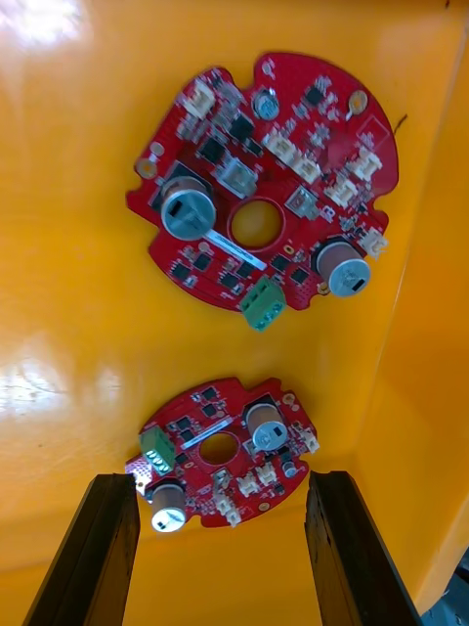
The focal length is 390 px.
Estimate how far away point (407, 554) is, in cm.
19.2
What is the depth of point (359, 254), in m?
0.138
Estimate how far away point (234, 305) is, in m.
0.157
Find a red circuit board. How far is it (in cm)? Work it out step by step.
Location: (227, 405)
Edge pixels: (147, 498), (301, 406)
Size in pixels = sqrt((301 - 147)**2 + (498 - 406)**2) = 179 px
Real size ~ 8.9 cm
Distance = focal length * real size / size in pixels = 390 * 8.9 / 179 = 19.4 cm
